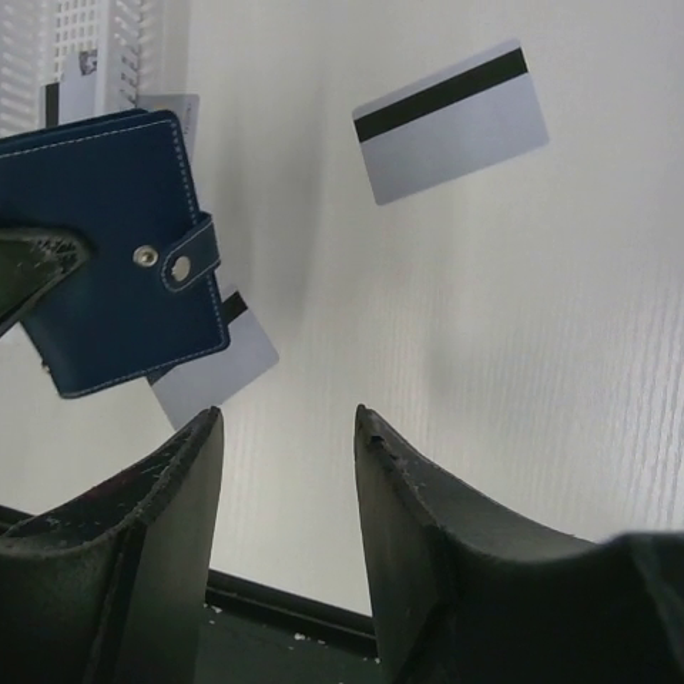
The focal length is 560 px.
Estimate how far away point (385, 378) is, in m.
0.291
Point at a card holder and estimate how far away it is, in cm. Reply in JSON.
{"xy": [138, 314], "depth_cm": 22.7}
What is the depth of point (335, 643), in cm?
30.6
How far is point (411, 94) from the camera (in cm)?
28.0
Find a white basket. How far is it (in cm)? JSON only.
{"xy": [24, 36], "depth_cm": 36.6}
